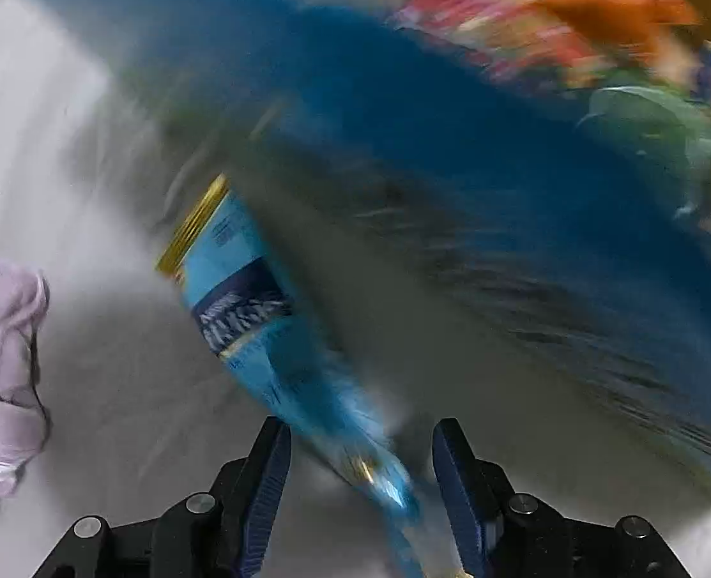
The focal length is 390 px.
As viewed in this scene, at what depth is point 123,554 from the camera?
5.4 cm

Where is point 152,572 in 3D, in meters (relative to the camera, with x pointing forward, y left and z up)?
(0.047, 0.035, -0.047)

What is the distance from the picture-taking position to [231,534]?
2.38 inches

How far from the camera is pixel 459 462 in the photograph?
3.22 inches

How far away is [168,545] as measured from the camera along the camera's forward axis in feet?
0.177

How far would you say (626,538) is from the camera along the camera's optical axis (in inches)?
2.04

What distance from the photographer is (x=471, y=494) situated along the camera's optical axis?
0.236ft

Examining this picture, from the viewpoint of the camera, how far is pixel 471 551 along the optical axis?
0.064 m

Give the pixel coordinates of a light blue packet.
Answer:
[260, 314]

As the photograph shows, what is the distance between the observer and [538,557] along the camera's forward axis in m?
0.052
